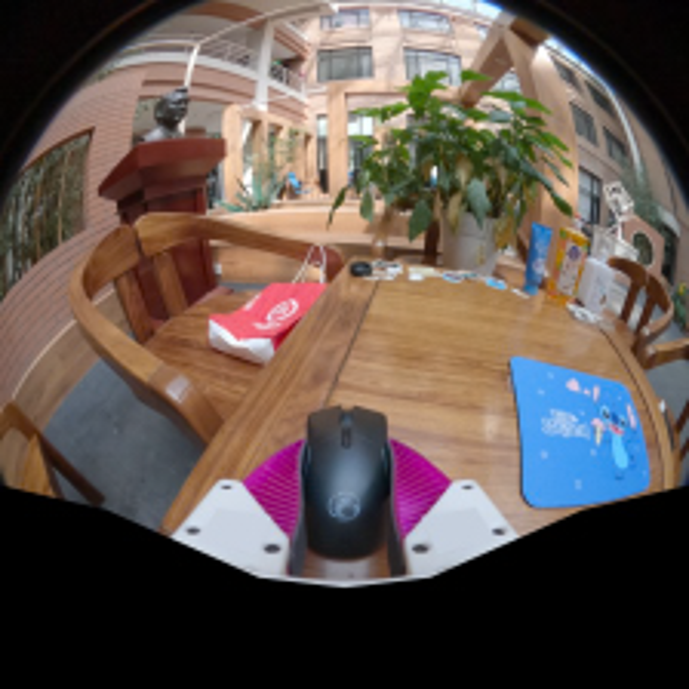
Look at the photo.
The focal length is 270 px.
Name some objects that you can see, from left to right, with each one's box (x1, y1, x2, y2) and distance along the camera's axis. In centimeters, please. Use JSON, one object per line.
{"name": "wooden chair", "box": [71, 212, 311, 443], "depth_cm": 29.9}
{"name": "red wooden pedestal", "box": [98, 138, 225, 320], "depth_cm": 83.8}
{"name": "red and white bag", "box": [209, 246, 326, 363], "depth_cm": 60.0}
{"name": "green potted plant", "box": [354, 71, 572, 274], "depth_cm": 78.3}
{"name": "blue tube", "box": [523, 225, 554, 295], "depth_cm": 42.9}

